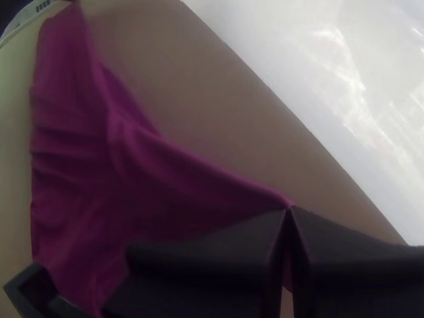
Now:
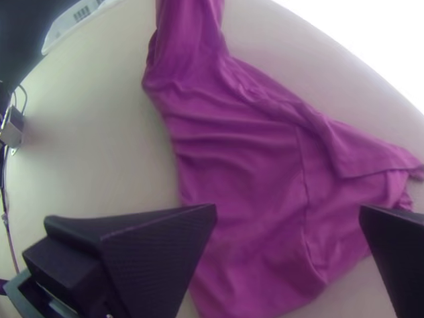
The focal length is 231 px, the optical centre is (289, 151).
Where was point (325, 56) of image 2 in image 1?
[206, 68]
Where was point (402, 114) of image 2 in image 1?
[287, 147]
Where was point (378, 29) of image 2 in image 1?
[299, 38]
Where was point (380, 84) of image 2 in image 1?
[266, 104]
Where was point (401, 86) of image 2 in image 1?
[300, 108]
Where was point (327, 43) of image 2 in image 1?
[217, 53]
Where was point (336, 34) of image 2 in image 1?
[235, 42]
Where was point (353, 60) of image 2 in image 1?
[242, 73]
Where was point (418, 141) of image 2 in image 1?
[303, 187]
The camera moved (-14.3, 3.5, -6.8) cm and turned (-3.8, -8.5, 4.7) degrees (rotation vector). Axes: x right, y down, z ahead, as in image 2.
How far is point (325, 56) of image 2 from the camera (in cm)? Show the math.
Same point in image 1: (206, 68)
Lens distortion: too large to triangulate
Estimated depth ≈ 36.7 cm
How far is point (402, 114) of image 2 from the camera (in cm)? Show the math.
Same point in image 1: (287, 147)
Lens distortion: too large to triangulate
Estimated depth ≈ 33.0 cm
